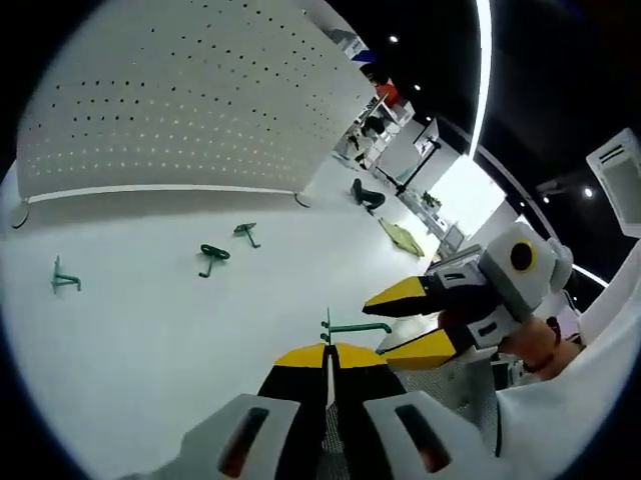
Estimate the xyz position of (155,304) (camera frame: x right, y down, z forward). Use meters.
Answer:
(-0.189, 0.066, 0.173)

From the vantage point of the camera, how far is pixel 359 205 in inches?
35.26

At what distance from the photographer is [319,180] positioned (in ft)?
2.710

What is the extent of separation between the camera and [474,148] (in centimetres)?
347.7

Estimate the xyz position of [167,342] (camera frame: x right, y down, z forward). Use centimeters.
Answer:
(-16.2, 10.0, 15.6)

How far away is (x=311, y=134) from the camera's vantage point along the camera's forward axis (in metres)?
0.439

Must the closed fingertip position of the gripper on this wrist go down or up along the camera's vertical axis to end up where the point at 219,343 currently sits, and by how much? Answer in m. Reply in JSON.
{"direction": "down", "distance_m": 0.059}

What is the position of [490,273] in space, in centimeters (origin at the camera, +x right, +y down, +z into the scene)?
(15.1, 2.6, 15.0)

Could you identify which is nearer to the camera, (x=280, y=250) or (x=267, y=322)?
(x=267, y=322)

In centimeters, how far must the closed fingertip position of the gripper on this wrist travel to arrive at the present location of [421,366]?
7.0

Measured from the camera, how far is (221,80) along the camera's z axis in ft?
0.707

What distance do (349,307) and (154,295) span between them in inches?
12.38

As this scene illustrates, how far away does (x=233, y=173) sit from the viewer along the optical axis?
1.270 ft

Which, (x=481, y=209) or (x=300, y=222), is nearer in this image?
(x=300, y=222)

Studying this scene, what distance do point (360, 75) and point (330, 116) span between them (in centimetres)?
12.6

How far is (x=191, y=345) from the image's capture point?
172mm

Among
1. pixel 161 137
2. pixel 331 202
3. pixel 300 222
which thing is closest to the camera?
pixel 161 137

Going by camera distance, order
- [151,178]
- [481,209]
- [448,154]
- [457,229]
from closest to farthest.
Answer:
[151,178] → [457,229] → [481,209] → [448,154]

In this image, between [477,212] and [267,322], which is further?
[477,212]

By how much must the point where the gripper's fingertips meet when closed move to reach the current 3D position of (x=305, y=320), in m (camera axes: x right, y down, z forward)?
(-0.026, 0.060, 0.173)

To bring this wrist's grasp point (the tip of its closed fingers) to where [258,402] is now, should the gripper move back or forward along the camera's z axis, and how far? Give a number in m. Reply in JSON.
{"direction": "back", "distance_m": 0.073}

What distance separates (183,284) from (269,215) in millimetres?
256

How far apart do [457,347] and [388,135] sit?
5007 millimetres

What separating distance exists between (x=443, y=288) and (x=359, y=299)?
277 mm

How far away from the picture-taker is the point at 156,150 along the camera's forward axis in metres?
0.228

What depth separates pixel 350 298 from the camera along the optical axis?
396 mm

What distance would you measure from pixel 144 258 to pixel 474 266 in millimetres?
374
